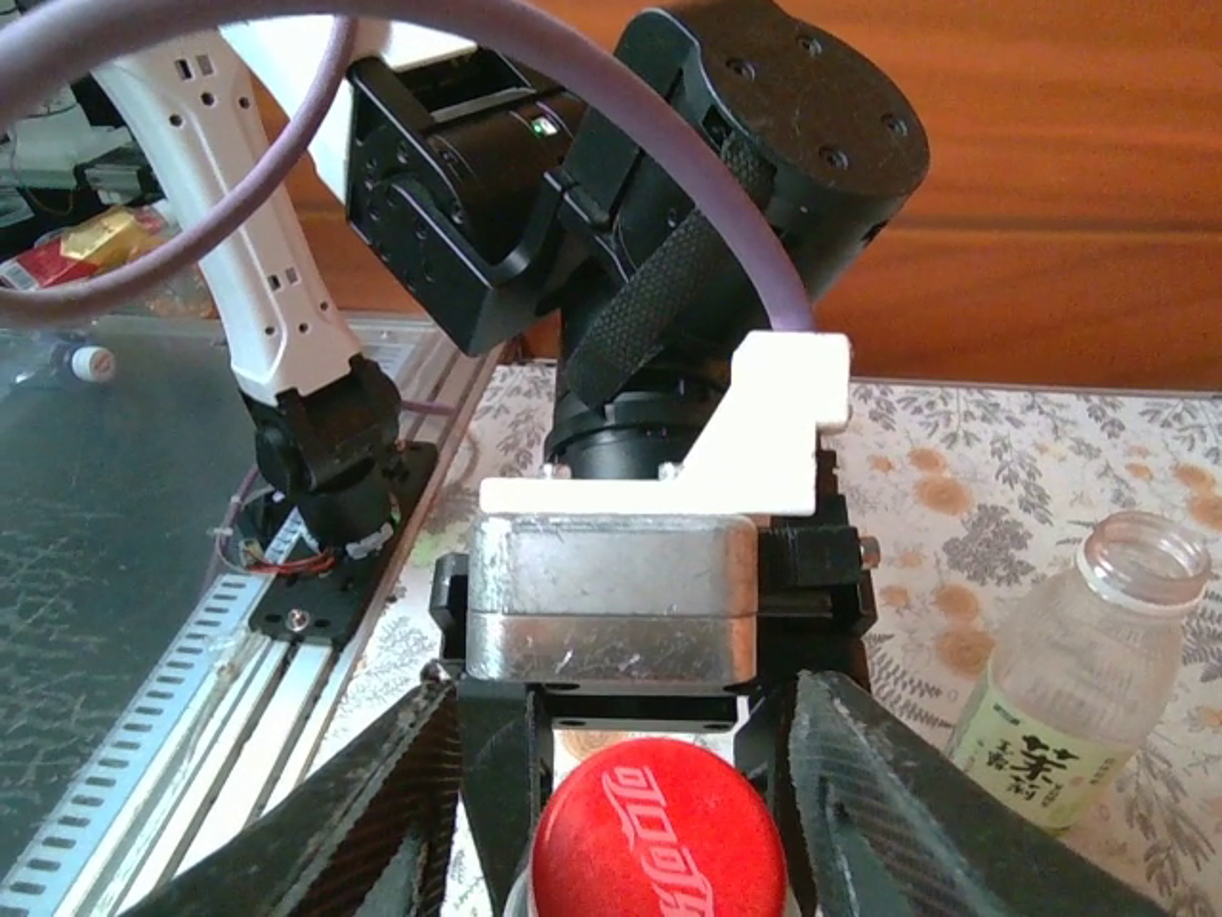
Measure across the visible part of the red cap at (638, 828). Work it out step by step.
Real span ≈ 2.7 cm
Endpoints: (539, 828), (776, 828)
Span in pixels = 776 - 539 = 237 px
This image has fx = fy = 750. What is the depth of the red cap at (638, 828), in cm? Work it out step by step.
Depth = focal length · real span / span in pixels = 750 · 2.7 / 237 = 8.5 cm
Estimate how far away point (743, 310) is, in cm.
16.8
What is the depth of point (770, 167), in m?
0.141
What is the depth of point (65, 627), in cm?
49.7
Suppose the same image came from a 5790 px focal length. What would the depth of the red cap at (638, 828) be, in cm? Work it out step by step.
Depth = focal length · real span / span in pixels = 5790 · 2.7 / 237 = 66.0 cm
